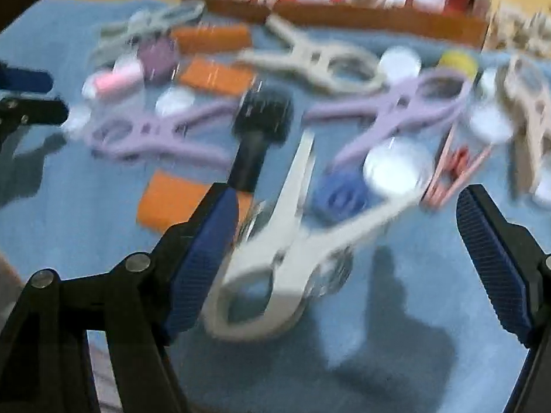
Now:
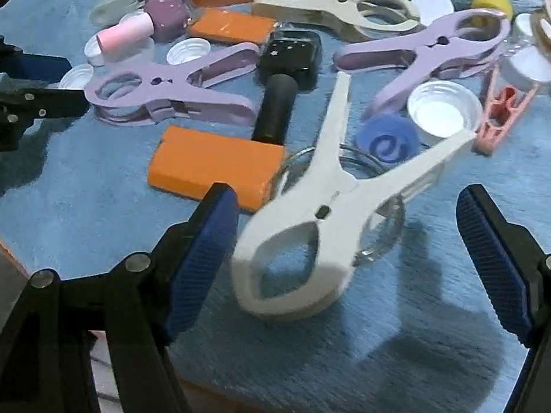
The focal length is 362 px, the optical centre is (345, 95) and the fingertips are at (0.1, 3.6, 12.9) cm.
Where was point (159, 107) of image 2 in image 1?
[148, 155]
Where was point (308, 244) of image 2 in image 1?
[267, 283]
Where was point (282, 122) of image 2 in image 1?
[253, 174]
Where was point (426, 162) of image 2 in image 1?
[376, 217]
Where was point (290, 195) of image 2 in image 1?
[255, 240]
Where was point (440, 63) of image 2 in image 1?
[399, 123]
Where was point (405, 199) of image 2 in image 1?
[354, 249]
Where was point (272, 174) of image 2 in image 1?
[241, 219]
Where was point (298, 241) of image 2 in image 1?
[259, 281]
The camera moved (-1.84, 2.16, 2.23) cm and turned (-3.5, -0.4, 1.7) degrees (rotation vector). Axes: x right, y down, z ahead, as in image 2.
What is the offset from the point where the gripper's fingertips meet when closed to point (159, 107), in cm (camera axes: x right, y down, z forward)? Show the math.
Same point in image 1: (148, 155)
Lens distortion: too large to triangulate
Depth by eye ≈ 18.4 cm
Right of the camera ≈ -10.4 cm
Down from the camera ≈ 0.7 cm
From the fingertips = (right, down, depth) - fingertips = (-10.4, 0.7, 18.4) - (0.1, 3.6, 12.9) = (-10.5, -2.9, 5.5) cm
Between the fingers? no
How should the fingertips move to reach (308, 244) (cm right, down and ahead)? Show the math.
Same point in image 1: (267, 283)
Lens distortion: too large to triangulate
Depth by eye ≈ 14.6 cm
Right of the camera ≈ -1.6 cm
Down from the camera ≈ 6.4 cm
From the fingertips = (right, down, depth) - fingertips = (-1.6, 6.4, 14.6) - (0.1, 3.6, 12.9) = (-1.7, 2.8, 1.7) cm
Between the fingers? no
